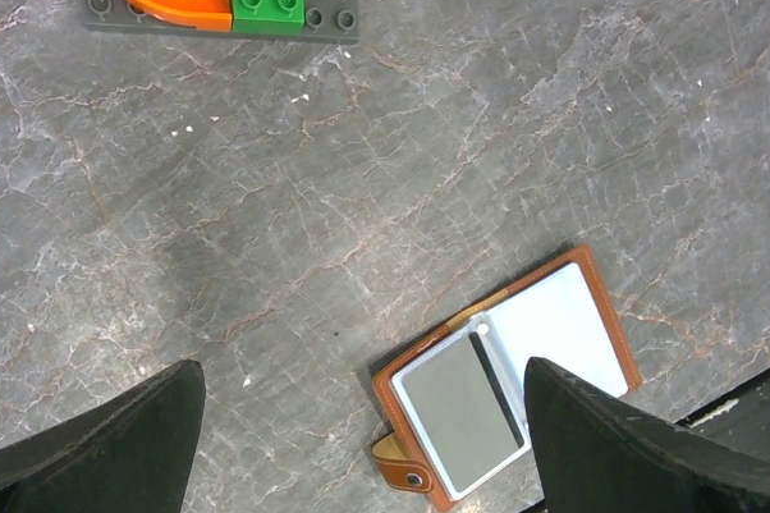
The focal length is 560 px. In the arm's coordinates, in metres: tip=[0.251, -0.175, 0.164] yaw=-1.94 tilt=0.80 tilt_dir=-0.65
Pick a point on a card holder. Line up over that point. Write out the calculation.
Card holder: at (399, 458)
Spot straight below the gripper: (284, 303)
Gap right in the image ≈ 0.063 m
Gap up in the image ≈ -0.091 m
Image right, in the arm's axes = (cos(yaw), sin(yaw)) = (cos(-1.94), sin(-1.94)) = (-0.361, -0.933)
Image up, in the arm's axes = (-sin(yaw), cos(yaw)) = (0.933, -0.361)
Move = gap right · image right + gap up · image up = 0.063 · (-0.361, -0.933) + (-0.091) · (0.933, -0.361) = (-0.108, -0.026) m
New position = tip + move = (0.251, -0.175) + (-0.108, -0.026) = (0.143, -0.201) m
Length of the move = √((-0.108)² + (-0.026)²) = 0.111 m
Lined up to begin with (within 0.02 m)? 0.111 ≥ 0.02, so no
